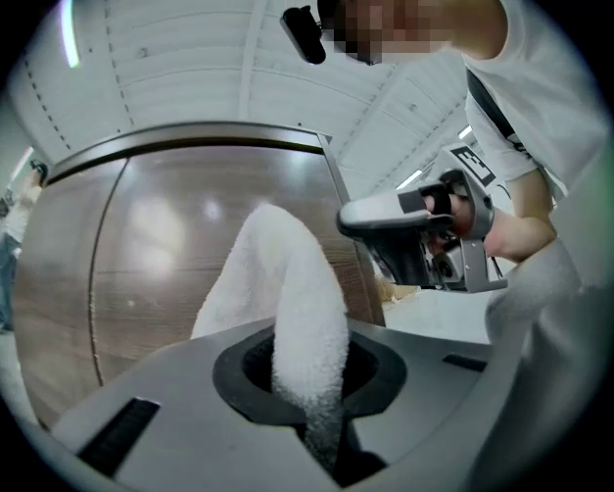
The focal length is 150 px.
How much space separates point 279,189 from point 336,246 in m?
0.127

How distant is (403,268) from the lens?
142mm

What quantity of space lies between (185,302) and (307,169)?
283 millimetres

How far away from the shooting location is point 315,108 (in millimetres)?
1955

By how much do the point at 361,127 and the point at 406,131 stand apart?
127.7cm

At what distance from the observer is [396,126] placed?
2441mm

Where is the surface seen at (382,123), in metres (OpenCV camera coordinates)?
(1.597, -2.575, 2.372)

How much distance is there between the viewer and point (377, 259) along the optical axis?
15.7 cm

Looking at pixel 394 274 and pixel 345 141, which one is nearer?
pixel 394 274

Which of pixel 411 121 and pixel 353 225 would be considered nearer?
pixel 353 225

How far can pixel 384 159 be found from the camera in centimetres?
342.9

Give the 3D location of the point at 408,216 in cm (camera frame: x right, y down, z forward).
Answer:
(8.7, -2.5, 11.0)

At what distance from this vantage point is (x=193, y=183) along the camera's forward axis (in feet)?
0.596

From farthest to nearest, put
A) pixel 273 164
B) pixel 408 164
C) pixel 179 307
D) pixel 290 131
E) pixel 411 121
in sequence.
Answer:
pixel 408 164 → pixel 411 121 → pixel 290 131 → pixel 273 164 → pixel 179 307

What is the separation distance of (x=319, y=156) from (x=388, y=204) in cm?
23.9

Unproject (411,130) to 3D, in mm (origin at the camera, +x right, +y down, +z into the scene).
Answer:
(2508, -2742, 2524)

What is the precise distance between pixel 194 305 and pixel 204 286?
0.024 metres

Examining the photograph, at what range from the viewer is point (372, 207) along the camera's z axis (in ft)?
0.403

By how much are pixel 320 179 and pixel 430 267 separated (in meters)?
0.225

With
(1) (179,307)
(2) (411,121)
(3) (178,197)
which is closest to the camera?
(1) (179,307)

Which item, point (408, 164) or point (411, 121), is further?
point (408, 164)

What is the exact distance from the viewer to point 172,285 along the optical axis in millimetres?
133

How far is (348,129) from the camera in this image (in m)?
2.469
